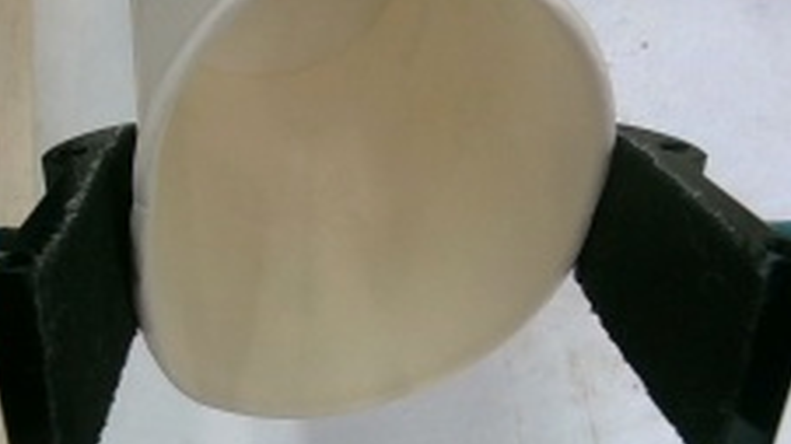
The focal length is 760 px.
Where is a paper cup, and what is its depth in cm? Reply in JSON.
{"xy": [379, 110], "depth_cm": 13.3}
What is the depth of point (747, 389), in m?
0.08
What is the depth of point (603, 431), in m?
0.23
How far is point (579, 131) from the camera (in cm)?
9.4
